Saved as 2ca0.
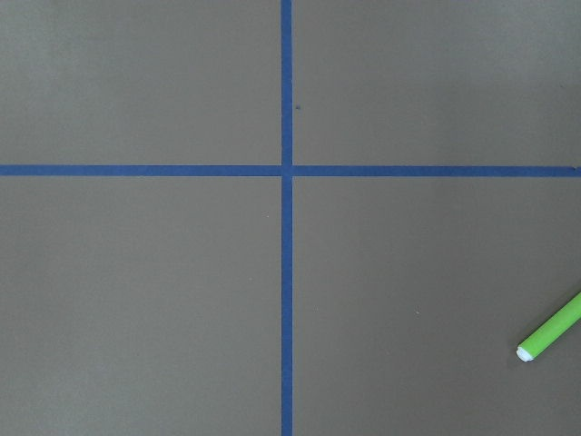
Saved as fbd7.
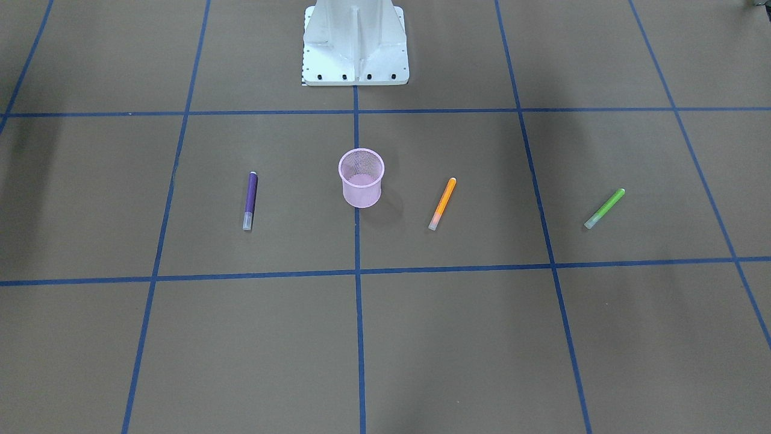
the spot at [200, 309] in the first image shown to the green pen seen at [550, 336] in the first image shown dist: 324 millimetres.
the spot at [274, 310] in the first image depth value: 394 millimetres.
